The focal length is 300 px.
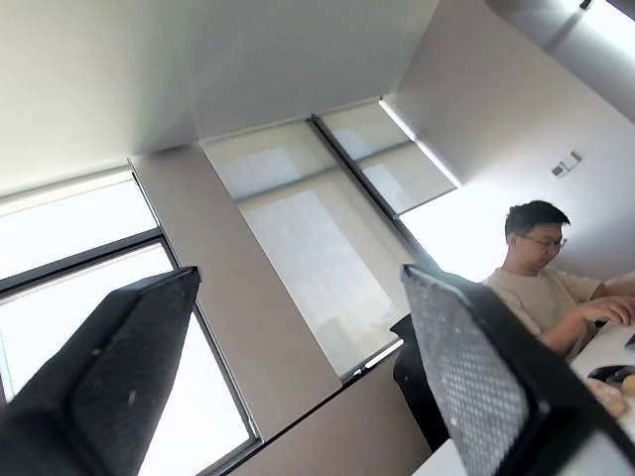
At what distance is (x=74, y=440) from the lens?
0.172 feet

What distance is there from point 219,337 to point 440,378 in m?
1.498

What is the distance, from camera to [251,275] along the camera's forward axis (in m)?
1.630

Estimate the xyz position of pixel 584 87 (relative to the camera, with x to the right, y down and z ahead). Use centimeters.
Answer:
(145.5, -88.8, 157.4)

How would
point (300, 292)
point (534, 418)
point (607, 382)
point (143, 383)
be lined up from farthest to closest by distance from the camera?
point (300, 292) > point (607, 382) > point (143, 383) > point (534, 418)

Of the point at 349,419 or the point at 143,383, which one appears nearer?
the point at 143,383

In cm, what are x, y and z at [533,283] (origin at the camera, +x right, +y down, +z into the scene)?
(79.9, 9.9, 108.1)

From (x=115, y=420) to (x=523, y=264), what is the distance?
1.332 meters

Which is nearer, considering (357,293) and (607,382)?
(607,382)

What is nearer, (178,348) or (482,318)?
(482,318)

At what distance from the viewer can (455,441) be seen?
70 millimetres

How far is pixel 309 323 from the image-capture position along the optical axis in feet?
5.480

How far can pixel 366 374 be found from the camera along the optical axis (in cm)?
150.8

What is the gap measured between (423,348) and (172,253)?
1.784 m

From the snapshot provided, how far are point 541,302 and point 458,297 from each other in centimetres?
125.7

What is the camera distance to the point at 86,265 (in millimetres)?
1564

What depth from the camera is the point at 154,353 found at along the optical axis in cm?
7.3

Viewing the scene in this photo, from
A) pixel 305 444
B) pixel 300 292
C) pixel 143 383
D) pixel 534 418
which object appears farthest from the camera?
pixel 300 292

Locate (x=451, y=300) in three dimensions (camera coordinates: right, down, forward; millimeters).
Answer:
(32, 10, 69)

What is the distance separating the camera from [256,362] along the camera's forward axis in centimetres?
143.4

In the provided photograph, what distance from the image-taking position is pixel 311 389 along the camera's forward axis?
4.674 feet

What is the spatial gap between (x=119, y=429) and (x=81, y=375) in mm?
16

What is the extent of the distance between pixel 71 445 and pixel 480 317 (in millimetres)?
79
